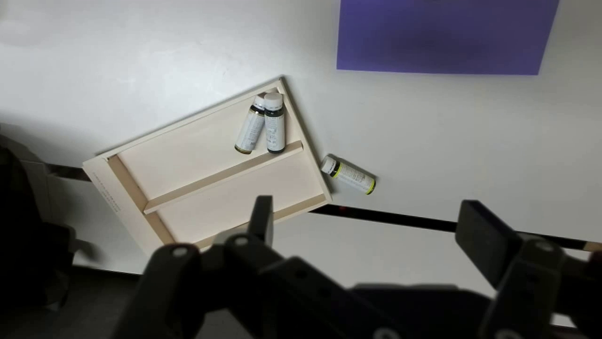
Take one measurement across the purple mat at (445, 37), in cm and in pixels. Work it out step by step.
Real span: about 26.0 cm
Endpoints: (337, 37), (548, 37)
Span in the image = 548 - 337 = 211 px
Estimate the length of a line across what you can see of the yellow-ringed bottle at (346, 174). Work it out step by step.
Real span: about 8.2 cm
Endpoints: (322, 162), (374, 188)
Span in the image = sqrt((374 - 322)^2 + (188 - 162)^2) = 58 px
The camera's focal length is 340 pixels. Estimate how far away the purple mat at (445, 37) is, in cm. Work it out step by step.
Depth = focal length * real span / span in the image = 340 * 26.0 / 211 = 41.9 cm
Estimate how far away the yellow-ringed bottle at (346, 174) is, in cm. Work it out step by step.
Depth = focal length * real span / span in the image = 340 * 8.2 / 58 = 48.1 cm
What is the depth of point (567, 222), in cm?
53.0
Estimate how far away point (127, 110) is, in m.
0.451
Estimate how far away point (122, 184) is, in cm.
46.4
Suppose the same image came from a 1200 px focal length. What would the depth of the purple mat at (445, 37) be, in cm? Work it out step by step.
Depth = focal length * real span / span in the image = 1200 * 26.0 / 211 = 147.9 cm
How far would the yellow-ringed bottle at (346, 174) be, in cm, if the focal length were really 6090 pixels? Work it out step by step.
Depth = focal length * real span / span in the image = 6090 * 8.2 / 58 = 861.0 cm
